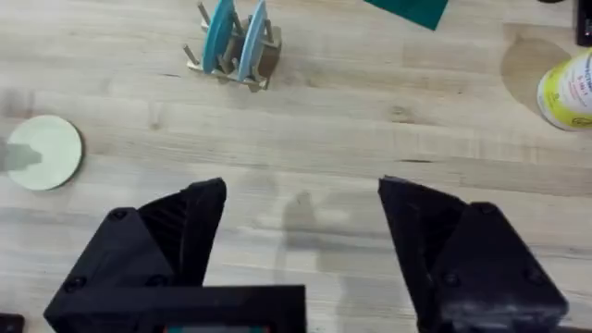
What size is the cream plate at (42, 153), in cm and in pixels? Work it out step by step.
Physical size ≈ 11.9 cm
Edges: (7, 152), (84, 152)
Size in pixels = 84 − 7 = 77 px
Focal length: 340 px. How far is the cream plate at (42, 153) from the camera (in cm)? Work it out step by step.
Depth = focal length × physical size / size in pixels = 340 × 11.9 / 77 = 52.5 cm
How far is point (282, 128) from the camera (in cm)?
52.3
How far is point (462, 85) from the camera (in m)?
0.529
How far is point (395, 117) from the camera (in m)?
0.523
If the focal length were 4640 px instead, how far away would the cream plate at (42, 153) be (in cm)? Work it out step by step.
Depth = focal length × physical size / size in pixels = 4640 × 11.9 / 77 = 717.1 cm
